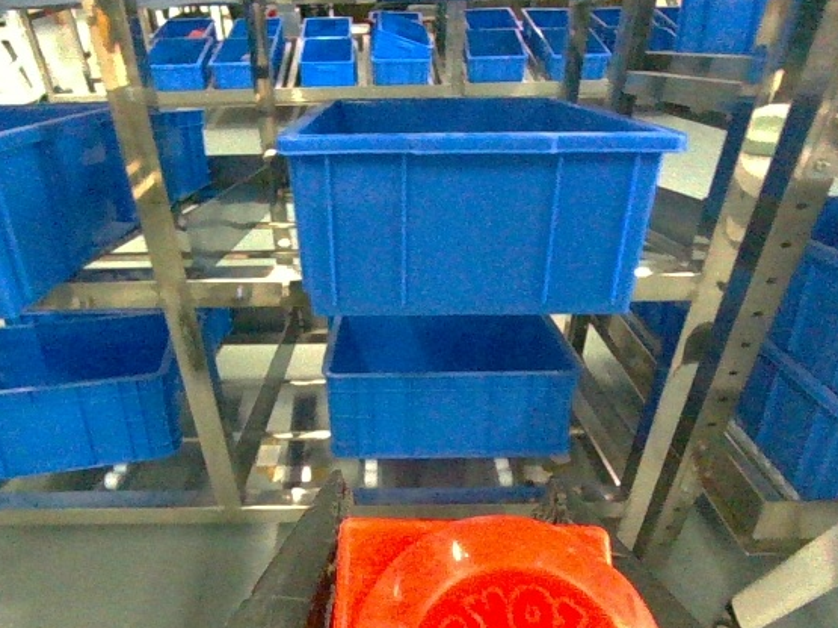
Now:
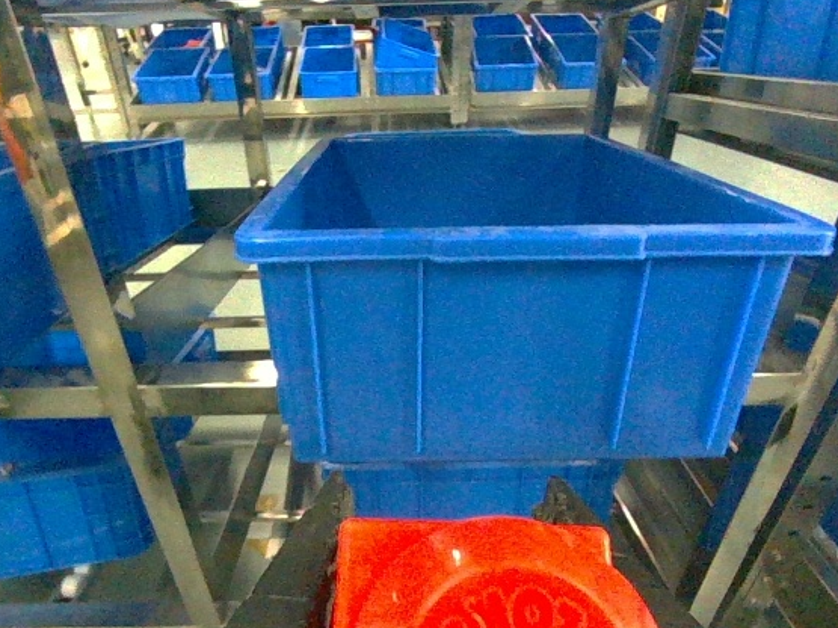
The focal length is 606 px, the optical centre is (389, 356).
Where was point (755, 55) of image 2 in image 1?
[703, 36]
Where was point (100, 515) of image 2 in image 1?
[137, 420]
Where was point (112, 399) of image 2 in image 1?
[166, 292]
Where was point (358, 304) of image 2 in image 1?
[361, 188]
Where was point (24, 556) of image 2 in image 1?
[73, 455]
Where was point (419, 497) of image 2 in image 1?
[407, 406]
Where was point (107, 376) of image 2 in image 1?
[164, 271]
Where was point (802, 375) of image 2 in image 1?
[701, 275]
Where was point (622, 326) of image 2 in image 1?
[545, 207]
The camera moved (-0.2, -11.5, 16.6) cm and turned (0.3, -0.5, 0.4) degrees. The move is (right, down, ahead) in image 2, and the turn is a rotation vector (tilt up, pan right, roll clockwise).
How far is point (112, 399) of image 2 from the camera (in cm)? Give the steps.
In image 1: (166, 292)
Lens distortion: small
Without the rotation = (166, 292) rotated by (-0.3, 0.5, -0.4) degrees = (172, 297)
Parallax in y = 297 - 399 = -102 px
Pixels from centre = 297 - 356 = -59 px
Depth = (focal length × move down - pixels from centre × move ahead) / parallax = (606 × (-11.5) - (-59) × 16.6) / (-102) = (-6969 - (-979.4)) / (-102) = -5989.6 / (-102) = 58.7 cm
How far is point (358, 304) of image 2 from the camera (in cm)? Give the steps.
In image 1: (361, 188)
Lens distortion: small
Without the rotation = (361, 188) rotated by (-0.3, 0.5, -0.4) degrees = (365, 192)
Parallax in y = 192 - 304 = -112 px
Pixels from centre = 192 - 356 = -164 px
Depth = (focal length × move down - pixels from centre × move ahead) / parallax = (606 × (-11.5) - (-164) × 16.6) / (-112) = (-6969 - (-2722.4)) / (-112) = -4246.6 / (-112) = 37.9 cm
